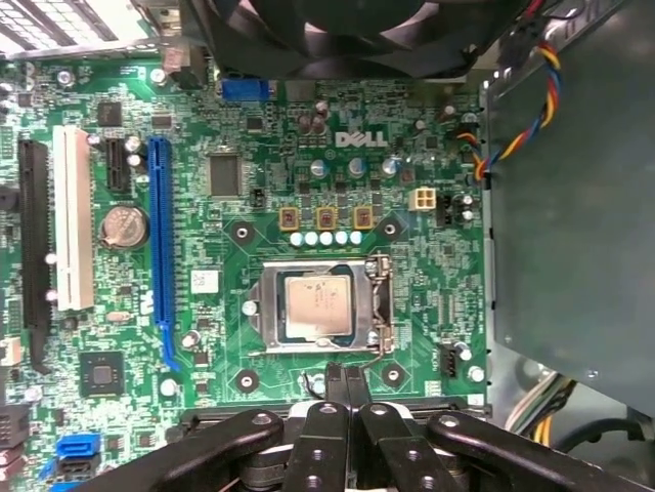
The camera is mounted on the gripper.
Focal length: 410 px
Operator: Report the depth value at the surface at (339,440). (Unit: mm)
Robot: 95 mm
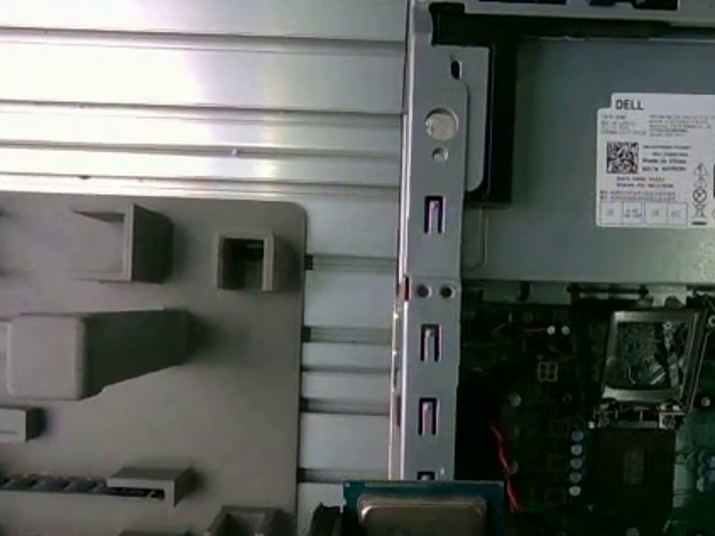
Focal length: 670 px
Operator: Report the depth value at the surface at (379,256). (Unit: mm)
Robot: 371 mm
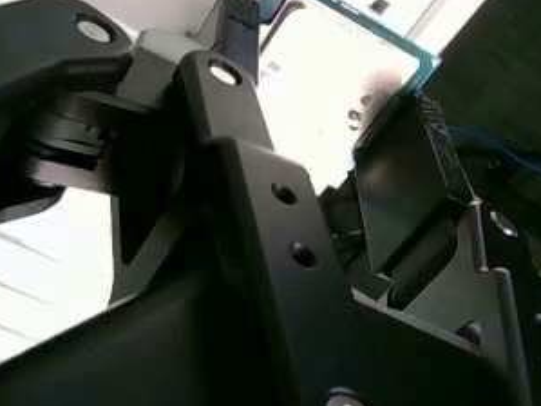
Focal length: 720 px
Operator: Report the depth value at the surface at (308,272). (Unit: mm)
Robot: 82 mm
